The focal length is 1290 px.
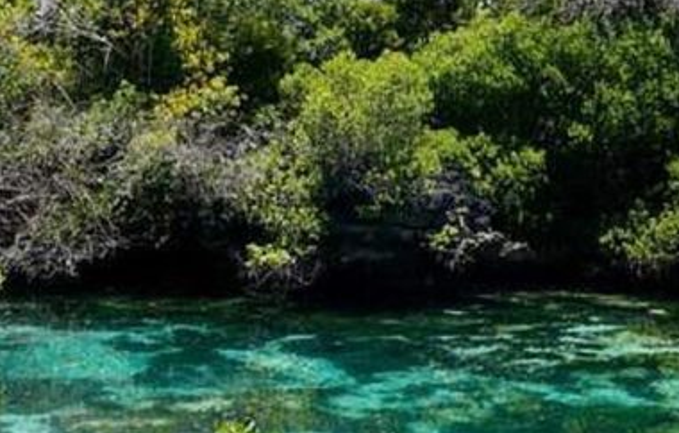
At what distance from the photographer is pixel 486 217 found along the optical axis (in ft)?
89.1

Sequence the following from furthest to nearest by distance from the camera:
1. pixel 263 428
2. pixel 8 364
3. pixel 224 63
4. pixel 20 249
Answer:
pixel 224 63
pixel 20 249
pixel 8 364
pixel 263 428

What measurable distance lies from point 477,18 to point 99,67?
882 cm

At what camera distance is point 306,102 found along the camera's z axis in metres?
26.3

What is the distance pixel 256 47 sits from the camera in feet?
99.6

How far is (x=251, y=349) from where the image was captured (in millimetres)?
21718

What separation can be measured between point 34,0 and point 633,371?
53.6ft

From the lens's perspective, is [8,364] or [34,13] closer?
[8,364]

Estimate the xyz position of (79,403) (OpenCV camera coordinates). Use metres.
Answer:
(-3.54, 2.55, 17.75)

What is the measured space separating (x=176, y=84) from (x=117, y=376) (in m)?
10.5

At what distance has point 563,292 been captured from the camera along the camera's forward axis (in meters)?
27.8

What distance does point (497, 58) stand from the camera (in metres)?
27.7

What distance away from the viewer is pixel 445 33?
31451 millimetres

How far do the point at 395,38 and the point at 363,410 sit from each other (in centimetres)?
1695

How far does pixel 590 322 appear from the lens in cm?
2405

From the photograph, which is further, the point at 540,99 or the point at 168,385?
the point at 540,99

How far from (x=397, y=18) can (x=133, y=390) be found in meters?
17.4

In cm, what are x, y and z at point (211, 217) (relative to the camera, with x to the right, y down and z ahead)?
(-262, 3, 2688)

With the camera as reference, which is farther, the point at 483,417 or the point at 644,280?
the point at 644,280

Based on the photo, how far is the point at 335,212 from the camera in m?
26.4

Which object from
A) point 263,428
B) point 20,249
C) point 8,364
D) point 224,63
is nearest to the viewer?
point 263,428

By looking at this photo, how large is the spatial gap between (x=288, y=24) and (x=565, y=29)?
7.34 m

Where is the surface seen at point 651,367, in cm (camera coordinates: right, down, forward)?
(494, 239, 2005)
